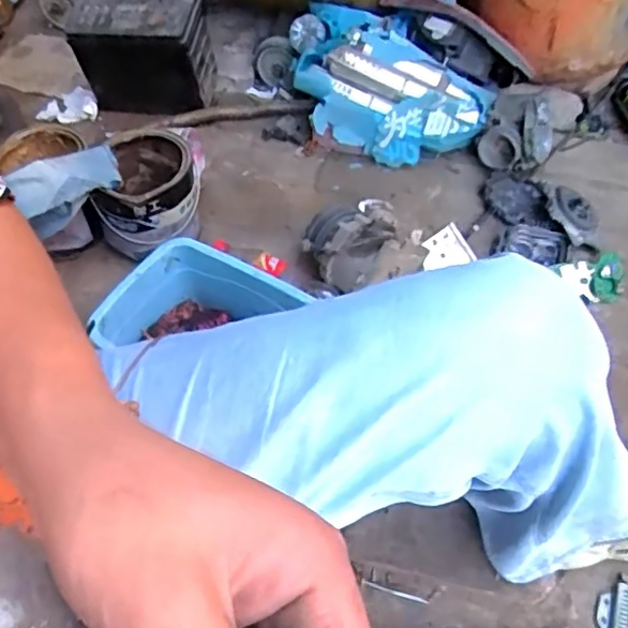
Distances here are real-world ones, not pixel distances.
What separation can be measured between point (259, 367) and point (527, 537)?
0.330 meters

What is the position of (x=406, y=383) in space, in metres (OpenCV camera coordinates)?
(0.050, 0.038, 0.351)

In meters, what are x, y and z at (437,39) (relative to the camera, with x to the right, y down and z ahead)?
(0.206, -0.468, 1.094)

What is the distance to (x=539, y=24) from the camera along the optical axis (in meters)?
1.097

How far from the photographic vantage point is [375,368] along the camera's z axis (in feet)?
1.177

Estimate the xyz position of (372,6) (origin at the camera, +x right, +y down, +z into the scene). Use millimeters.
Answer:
(99, -539, 1115)

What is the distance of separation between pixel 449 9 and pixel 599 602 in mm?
896

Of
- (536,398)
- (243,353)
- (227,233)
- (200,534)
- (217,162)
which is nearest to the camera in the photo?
(200,534)

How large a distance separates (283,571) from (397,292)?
0.800ft

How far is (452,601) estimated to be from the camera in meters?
0.711

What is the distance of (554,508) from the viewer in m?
0.515

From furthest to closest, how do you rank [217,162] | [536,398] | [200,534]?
[217,162]
[536,398]
[200,534]

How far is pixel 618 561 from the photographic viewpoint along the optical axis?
71.4 centimetres

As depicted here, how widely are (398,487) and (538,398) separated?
9.5 centimetres

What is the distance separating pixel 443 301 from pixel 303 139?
2.875 ft

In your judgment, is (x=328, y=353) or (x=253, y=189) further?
(x=253, y=189)

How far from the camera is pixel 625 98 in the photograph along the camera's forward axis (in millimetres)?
1129

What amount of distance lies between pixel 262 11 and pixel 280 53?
0.107m

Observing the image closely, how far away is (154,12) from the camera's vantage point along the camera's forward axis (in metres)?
1.063

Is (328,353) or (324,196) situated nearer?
(328,353)

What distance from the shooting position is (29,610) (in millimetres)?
173

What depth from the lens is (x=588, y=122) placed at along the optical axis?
3.806ft

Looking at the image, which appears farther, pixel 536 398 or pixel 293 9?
pixel 293 9
